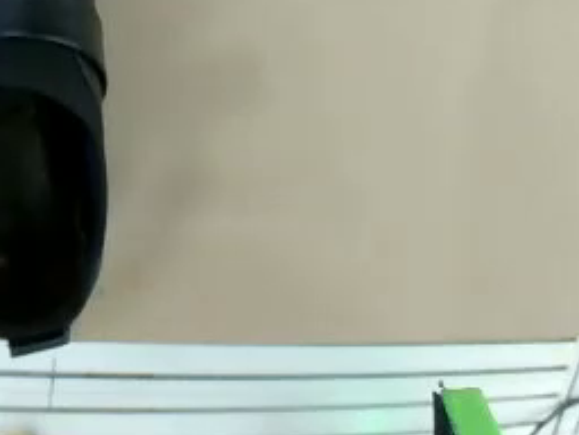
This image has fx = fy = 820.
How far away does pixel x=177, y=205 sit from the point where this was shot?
401 millimeters

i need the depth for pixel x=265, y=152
407 millimeters

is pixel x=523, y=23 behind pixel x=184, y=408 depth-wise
no

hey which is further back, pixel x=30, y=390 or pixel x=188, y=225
pixel x=30, y=390

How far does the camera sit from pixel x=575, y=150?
481 millimeters

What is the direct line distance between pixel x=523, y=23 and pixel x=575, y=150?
91 millimeters

